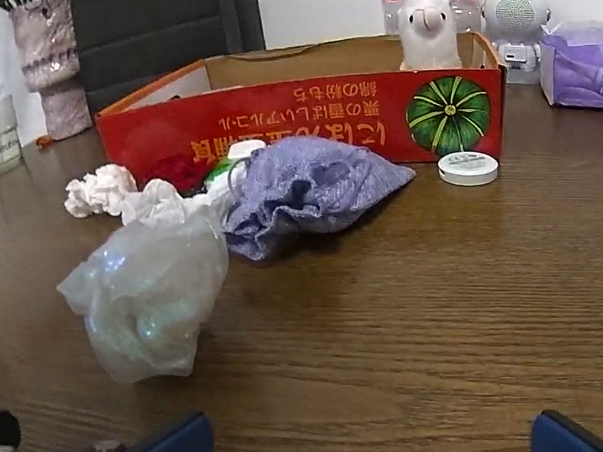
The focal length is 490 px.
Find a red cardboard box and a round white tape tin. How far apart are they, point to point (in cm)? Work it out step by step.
Red cardboard box: pixel (308, 115), depth: about 32.8 cm
Round white tape tin: pixel (468, 168), depth: about 31.1 cm
Difference in the image plane: about 11.7 cm
Depth difference = 32.8 - 31.1 = 1.7 cm
Straight-line distance = sqrt(difference in the image plane^2 + depth difference^2) = sqrt(11.7^2 + 1.7^2) = 11.8 cm
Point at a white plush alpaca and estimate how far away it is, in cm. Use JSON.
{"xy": [430, 30], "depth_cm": 37.1}
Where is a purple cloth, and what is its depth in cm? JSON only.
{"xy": [308, 194], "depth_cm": 23.0}
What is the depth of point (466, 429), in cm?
16.1
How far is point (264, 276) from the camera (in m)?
0.247
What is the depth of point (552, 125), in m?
0.401
